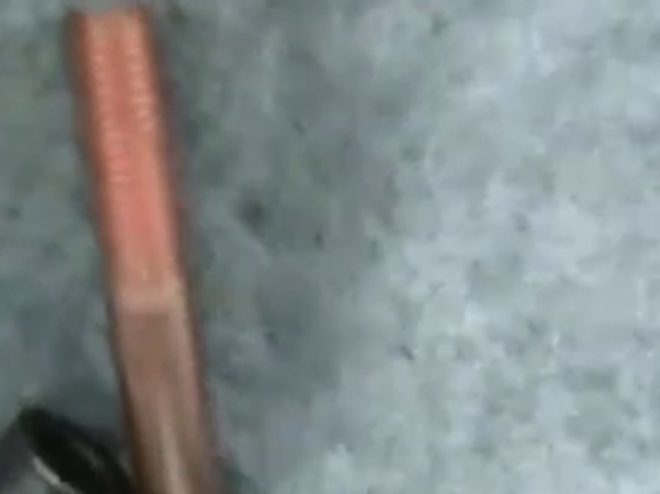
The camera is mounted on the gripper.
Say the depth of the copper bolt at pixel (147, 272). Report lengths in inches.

I'd estimate 4.6 inches.

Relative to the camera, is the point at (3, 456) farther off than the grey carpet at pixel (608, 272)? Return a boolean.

False

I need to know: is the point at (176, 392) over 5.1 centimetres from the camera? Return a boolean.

True

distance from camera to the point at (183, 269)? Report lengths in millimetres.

Approximately 121 millimetres.

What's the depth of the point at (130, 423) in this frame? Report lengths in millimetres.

Close to 122 millimetres.

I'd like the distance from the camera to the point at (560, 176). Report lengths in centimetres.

Its depth is about 13.1 centimetres.

